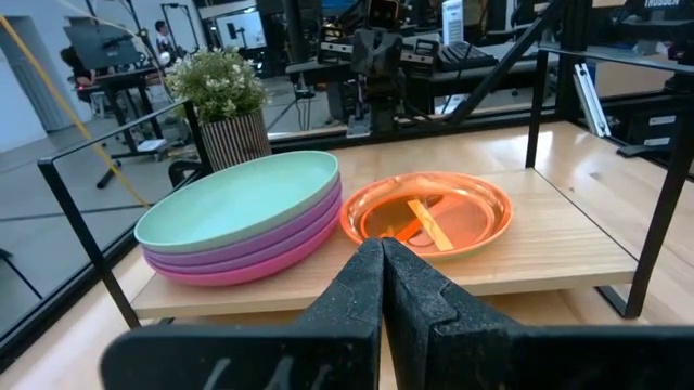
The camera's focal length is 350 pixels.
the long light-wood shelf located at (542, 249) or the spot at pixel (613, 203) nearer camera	long light-wood shelf located at (542, 249)
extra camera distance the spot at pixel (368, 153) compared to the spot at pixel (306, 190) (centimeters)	30.8
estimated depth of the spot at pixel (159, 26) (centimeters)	356.3
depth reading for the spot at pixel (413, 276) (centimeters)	7.8
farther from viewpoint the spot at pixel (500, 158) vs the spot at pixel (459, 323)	spot at pixel (500, 158)
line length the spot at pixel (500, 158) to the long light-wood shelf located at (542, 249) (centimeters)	33.0
